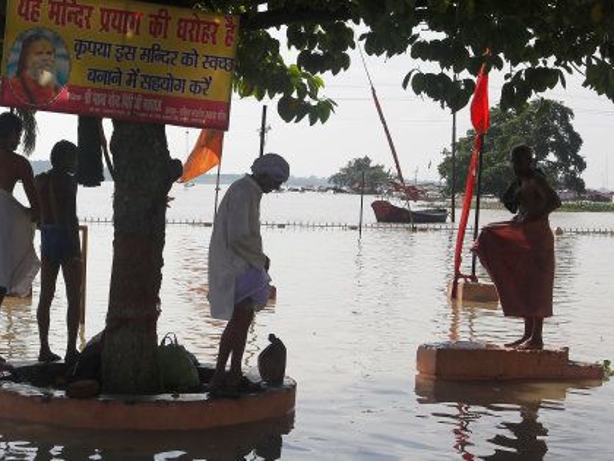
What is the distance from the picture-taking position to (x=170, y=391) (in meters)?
8.21

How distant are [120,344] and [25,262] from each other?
0.92 m

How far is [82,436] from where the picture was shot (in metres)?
7.20

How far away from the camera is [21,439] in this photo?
7.09 metres

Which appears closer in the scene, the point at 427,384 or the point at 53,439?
the point at 53,439

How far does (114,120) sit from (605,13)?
3173 mm

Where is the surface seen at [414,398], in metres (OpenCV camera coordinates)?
(0.77, 1.20, 8.92)

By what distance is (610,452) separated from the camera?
24.0 ft

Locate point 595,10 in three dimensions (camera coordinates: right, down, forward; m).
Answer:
(1.51, -1.14, 6.54)

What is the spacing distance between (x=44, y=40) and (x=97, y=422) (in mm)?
2346

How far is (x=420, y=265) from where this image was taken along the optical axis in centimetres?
2690

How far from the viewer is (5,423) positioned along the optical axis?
7.48m

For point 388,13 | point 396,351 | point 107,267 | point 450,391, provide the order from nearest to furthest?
point 388,13, point 450,391, point 396,351, point 107,267

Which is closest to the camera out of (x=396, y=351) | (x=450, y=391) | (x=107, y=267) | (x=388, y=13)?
(x=388, y=13)

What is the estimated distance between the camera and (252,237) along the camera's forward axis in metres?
7.74

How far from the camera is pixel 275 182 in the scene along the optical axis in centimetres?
777

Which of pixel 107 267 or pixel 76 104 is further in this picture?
pixel 107 267

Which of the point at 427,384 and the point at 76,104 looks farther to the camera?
the point at 427,384

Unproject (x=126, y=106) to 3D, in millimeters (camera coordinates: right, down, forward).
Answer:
(-1132, -780, 7782)

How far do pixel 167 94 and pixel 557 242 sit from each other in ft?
119

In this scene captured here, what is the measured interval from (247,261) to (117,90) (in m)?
1.35

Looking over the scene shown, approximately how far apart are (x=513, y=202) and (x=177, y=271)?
12.4 m

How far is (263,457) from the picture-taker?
6.92 metres
